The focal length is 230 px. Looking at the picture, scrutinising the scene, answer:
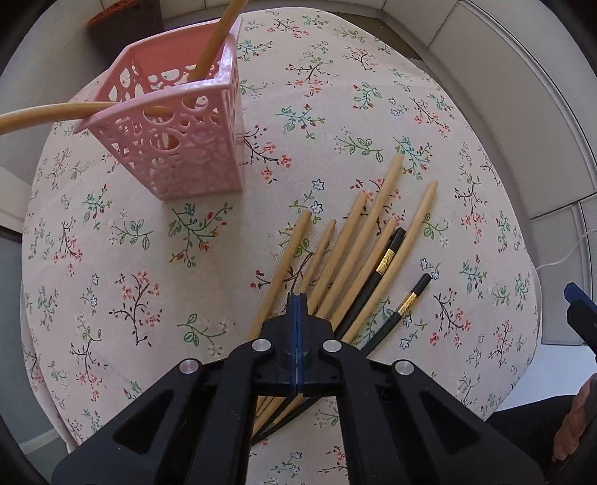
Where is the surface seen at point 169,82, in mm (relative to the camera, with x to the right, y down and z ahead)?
(-84, -105, 104)

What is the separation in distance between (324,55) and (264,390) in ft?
1.020

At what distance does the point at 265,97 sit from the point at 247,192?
0.334 feet

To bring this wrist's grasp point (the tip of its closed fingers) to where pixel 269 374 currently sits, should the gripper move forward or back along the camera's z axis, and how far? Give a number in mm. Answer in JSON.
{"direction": "back", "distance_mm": 62}

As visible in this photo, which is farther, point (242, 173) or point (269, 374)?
point (242, 173)

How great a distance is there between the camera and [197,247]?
0.151 meters

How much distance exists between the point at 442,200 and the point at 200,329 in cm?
22.8

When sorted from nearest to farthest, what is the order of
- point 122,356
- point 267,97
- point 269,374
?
point 269,374
point 122,356
point 267,97

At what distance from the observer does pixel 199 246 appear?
151 mm

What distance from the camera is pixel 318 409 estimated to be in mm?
137

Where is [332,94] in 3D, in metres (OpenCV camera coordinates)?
(0.033, -0.147, 0.191)

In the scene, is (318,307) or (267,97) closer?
(318,307)

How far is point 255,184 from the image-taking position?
0.164m

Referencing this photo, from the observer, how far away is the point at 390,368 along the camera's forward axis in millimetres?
68

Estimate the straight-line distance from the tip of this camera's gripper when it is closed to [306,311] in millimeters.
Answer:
26

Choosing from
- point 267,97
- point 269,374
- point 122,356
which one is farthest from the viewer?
point 267,97

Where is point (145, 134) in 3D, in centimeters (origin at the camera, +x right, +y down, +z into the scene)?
(-7.1, -5.1, 8.0)

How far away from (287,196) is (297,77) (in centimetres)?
14.0

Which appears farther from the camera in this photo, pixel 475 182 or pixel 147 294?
pixel 475 182

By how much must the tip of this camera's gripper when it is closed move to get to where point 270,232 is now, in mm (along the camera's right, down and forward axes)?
(-19, -43, 28)

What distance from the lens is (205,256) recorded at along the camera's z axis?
150mm

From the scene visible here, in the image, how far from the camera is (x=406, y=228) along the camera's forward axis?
0.172 meters

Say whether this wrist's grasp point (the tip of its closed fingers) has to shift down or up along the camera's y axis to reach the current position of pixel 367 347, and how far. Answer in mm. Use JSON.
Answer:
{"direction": "down", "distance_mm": 39}

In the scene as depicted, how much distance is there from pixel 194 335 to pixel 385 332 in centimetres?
13.5

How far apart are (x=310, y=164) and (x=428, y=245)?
0.118m

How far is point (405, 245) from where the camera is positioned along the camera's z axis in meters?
0.163

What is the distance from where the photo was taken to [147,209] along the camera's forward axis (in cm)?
15.0
